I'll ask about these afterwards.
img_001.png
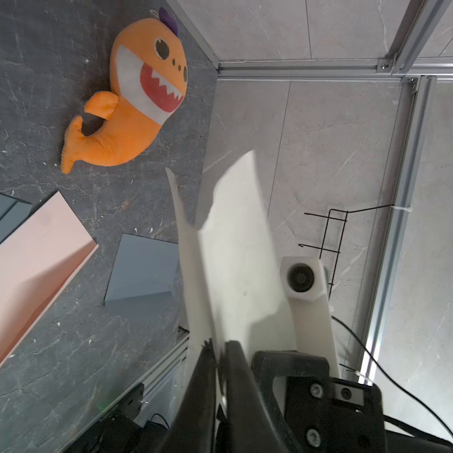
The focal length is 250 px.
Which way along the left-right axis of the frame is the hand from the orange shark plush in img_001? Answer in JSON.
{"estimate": "right"}

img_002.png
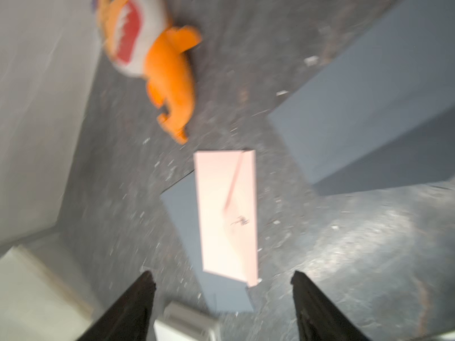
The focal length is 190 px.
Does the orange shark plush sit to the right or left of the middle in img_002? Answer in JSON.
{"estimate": "left"}

